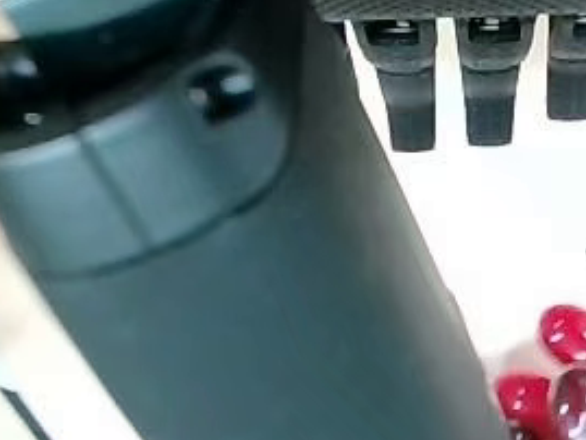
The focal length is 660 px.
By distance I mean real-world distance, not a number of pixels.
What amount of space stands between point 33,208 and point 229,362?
0.02 m

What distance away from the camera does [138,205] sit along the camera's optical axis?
5.6cm

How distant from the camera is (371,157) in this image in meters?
0.07

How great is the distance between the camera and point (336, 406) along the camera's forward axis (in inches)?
2.56

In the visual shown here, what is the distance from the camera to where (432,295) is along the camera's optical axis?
0.07 metres

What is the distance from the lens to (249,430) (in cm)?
6.6

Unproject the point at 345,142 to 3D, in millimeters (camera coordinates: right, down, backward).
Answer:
(5, -8, -62)

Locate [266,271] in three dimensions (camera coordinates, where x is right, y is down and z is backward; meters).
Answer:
(-0.002, 0.004, -0.058)

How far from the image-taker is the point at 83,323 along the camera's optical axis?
0.06 metres

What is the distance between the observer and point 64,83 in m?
0.06

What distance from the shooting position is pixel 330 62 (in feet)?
0.20

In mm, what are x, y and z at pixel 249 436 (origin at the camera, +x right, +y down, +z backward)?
(-4, 21, -66)

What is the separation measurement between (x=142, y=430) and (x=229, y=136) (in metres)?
0.03

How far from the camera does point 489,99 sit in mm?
144

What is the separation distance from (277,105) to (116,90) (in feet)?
0.04

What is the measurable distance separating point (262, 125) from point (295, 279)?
0.046 feet
